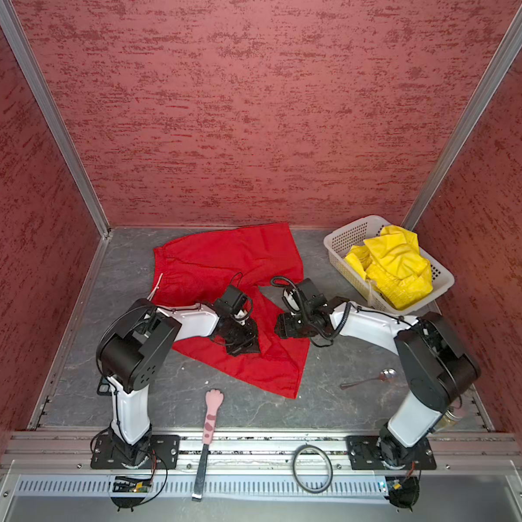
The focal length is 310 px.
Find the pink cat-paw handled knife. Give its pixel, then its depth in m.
(214, 398), 0.813 m
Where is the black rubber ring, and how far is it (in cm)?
(329, 464), 72.8 cm
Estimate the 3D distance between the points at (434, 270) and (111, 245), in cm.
113.7
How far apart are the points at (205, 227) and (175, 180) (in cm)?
24.1
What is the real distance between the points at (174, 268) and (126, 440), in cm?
57.2
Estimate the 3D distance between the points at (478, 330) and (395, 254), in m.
0.305
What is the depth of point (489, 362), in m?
0.858
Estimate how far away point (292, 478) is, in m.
0.722
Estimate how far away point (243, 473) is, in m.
0.735
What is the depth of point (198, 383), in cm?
86.2
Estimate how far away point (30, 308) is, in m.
0.839
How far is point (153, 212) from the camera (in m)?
1.224
